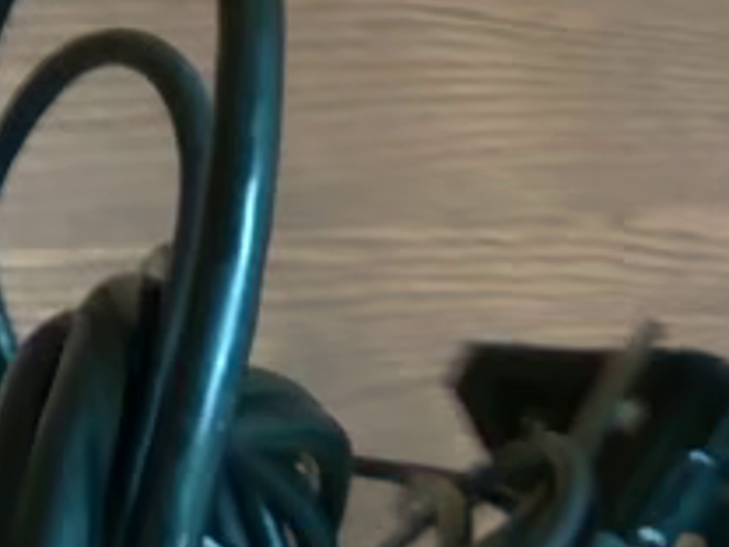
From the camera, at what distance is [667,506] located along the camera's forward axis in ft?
0.900

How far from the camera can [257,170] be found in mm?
90

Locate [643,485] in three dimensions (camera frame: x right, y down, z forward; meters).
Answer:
(0.060, 0.048, 0.277)

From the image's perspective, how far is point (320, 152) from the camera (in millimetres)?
545

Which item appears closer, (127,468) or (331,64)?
(127,468)

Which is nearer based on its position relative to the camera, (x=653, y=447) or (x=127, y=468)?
(x=127, y=468)

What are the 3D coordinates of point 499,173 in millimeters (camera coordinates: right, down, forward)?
(66, -52, 634)

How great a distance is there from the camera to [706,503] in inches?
11.11

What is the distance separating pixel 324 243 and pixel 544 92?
0.212m

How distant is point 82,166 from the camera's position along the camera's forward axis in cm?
44.6

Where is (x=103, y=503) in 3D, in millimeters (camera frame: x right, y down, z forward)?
(-19, 17, 81)

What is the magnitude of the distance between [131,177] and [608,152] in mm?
337

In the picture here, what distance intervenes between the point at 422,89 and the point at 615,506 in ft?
1.189

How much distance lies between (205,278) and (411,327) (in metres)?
0.469

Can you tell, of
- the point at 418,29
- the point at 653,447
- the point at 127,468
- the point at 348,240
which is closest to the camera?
the point at 127,468

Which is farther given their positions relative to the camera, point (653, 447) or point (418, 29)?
point (418, 29)

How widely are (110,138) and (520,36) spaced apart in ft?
0.981

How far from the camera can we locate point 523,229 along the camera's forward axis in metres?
0.634

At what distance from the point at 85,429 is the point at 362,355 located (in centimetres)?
44.4

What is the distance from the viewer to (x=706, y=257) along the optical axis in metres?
0.751

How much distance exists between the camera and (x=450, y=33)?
639 mm

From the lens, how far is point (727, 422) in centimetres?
27.3

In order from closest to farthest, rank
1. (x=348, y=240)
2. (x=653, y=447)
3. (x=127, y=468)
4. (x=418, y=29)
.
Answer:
(x=127, y=468)
(x=653, y=447)
(x=348, y=240)
(x=418, y=29)
